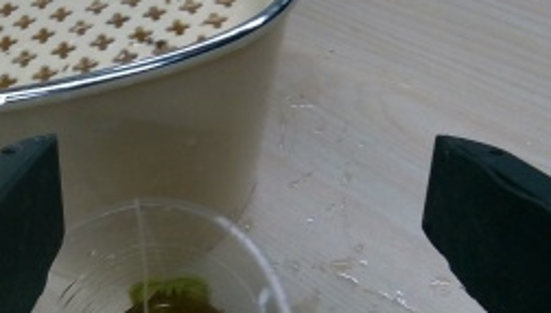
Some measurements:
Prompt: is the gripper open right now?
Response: Yes, it's open

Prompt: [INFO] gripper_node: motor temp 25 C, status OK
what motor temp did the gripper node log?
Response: 25 C

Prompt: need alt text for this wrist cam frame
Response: A robot gripper's dark fingers frame a clear plastic cup beside a cream container with a perforated top and shiny rim.

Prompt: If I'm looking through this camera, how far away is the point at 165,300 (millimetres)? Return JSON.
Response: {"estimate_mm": 168}

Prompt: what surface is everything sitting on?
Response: A light wood-grain tabletop

